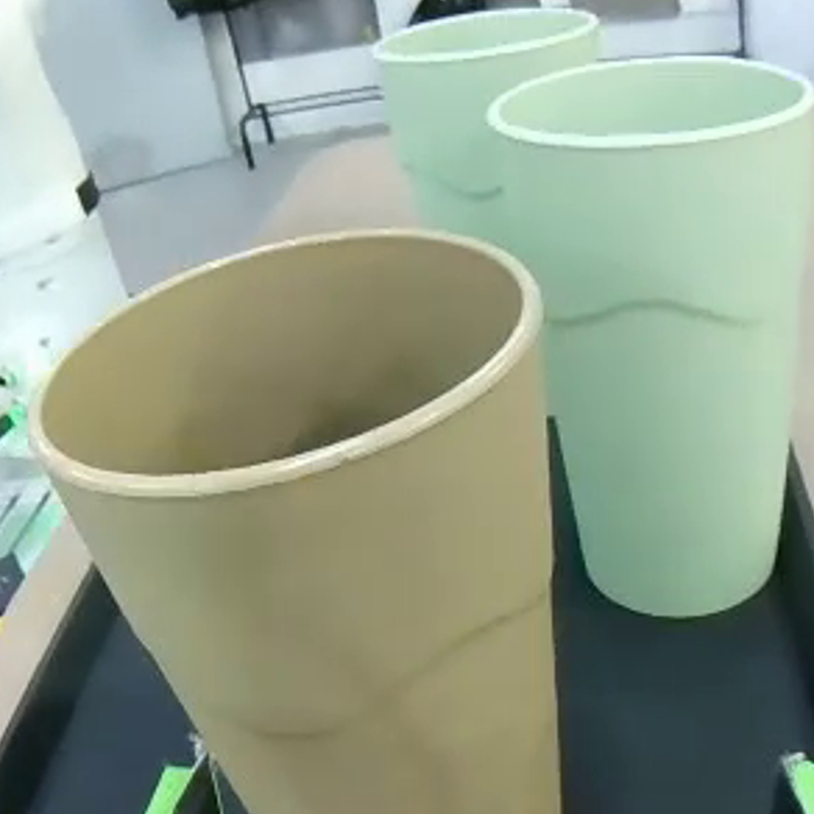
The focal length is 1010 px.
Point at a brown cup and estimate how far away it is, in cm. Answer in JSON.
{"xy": [285, 413], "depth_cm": 21.1}
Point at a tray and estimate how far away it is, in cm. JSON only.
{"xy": [681, 712], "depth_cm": 28.5}
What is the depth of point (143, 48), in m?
3.639
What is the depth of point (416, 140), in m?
0.355
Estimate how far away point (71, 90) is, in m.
3.722
